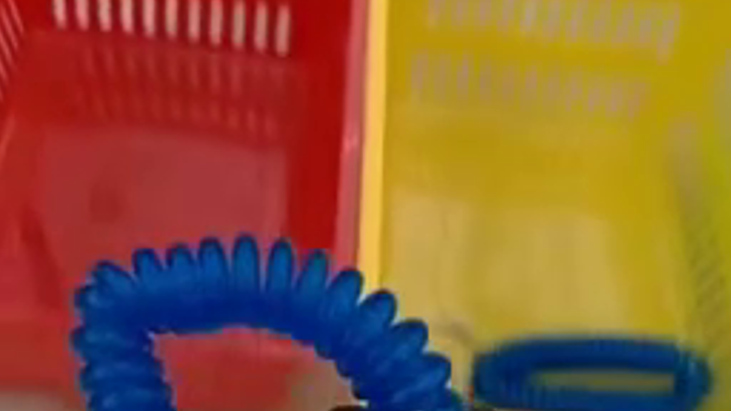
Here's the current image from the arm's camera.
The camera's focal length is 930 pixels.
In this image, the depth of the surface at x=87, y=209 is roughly 25.3 centimeters.
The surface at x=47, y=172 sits 25.8 centimeters from the camera.
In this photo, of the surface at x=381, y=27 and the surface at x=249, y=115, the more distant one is the surface at x=249, y=115.
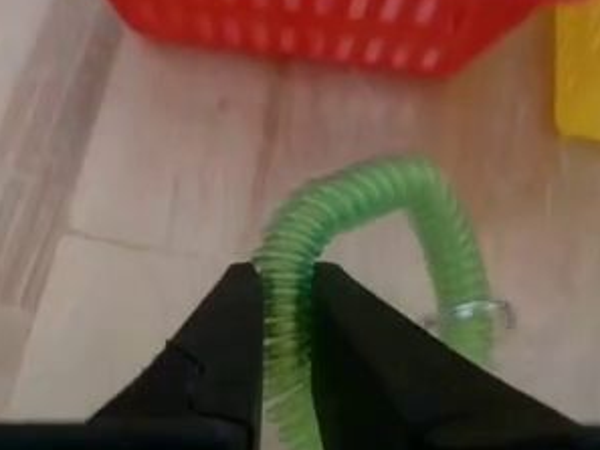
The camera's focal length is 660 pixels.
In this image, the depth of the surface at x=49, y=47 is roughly 16.9 centimeters.
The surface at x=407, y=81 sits 17.3 centimeters from the camera.
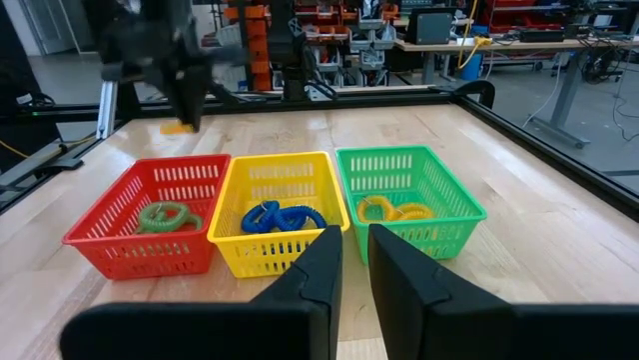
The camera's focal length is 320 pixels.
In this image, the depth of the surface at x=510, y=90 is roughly 368.7 centimeters.
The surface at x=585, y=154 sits 232.8 centimeters from the camera.
